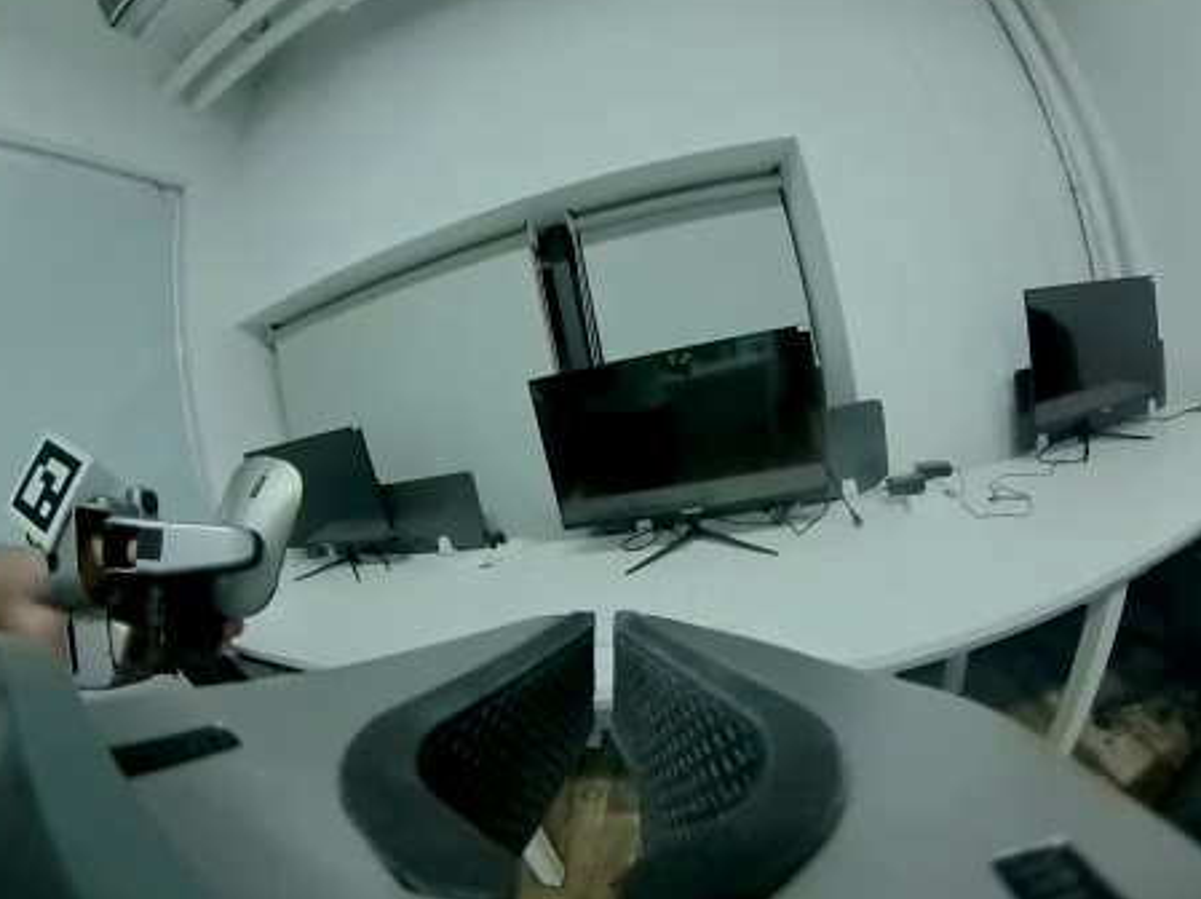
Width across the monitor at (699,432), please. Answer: about 367 mm
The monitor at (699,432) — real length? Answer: about 597 mm
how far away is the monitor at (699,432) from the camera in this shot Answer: about 842 mm
